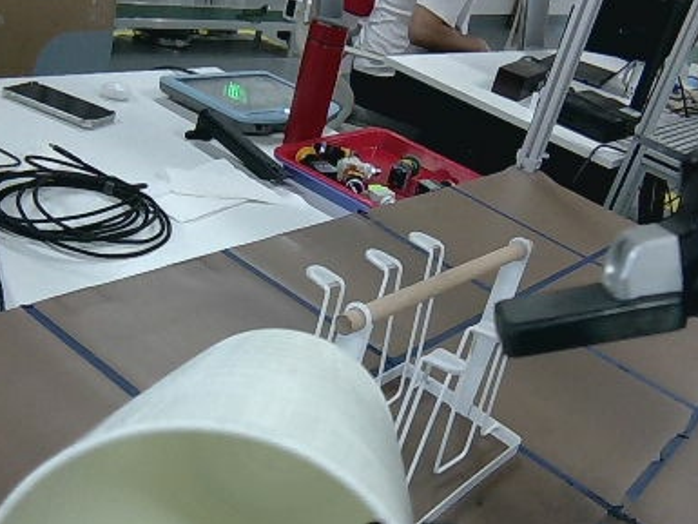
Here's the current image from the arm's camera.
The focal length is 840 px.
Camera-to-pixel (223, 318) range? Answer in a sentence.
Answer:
I'd estimate 79.5 centimetres.
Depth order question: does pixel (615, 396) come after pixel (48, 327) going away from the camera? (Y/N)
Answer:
Y.
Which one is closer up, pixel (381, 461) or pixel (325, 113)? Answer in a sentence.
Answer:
Pixel (381, 461) is nearer the lens.
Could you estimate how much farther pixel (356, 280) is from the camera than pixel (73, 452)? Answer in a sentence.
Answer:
I'd say 77.5 centimetres.
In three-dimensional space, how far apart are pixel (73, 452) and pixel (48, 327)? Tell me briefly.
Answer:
Around 59.4 centimetres.
